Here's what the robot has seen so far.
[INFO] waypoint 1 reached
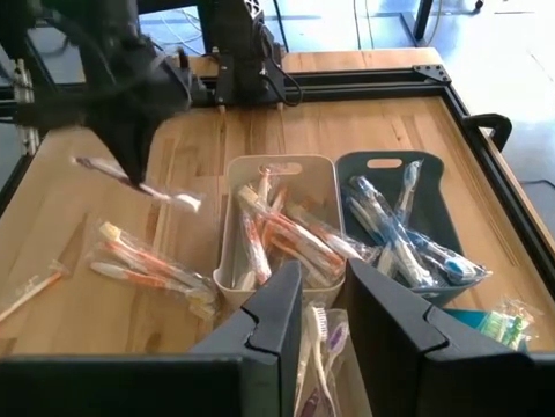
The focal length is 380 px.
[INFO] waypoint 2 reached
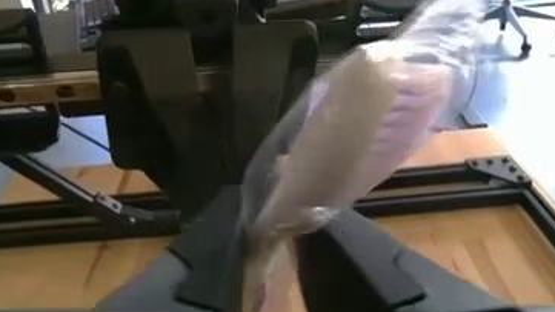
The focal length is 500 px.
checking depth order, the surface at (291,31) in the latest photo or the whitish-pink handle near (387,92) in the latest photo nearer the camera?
The whitish-pink handle near (387,92) in the latest photo
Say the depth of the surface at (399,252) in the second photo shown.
About 76mm
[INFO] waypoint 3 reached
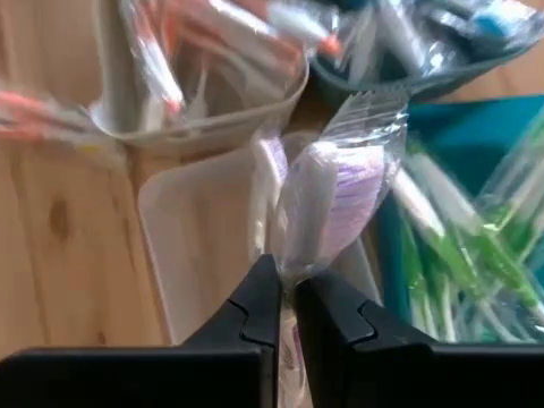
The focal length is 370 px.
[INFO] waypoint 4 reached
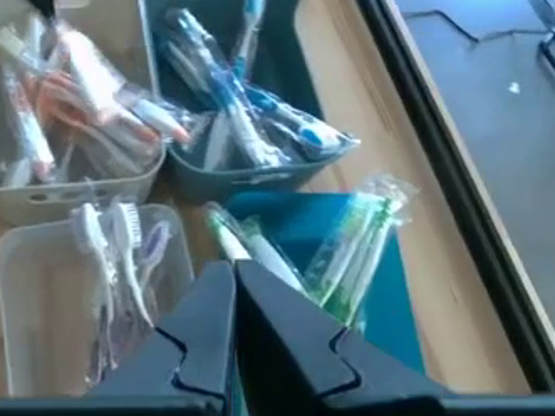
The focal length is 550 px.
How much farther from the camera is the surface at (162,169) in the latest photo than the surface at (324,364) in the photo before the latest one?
348mm
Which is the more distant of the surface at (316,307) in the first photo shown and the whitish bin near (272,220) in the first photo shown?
The whitish bin near (272,220) in the first photo shown
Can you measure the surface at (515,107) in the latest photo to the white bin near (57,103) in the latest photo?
About 1659mm
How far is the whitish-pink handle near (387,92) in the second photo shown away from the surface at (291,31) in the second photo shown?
About 99mm
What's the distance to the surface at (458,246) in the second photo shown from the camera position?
About 604mm
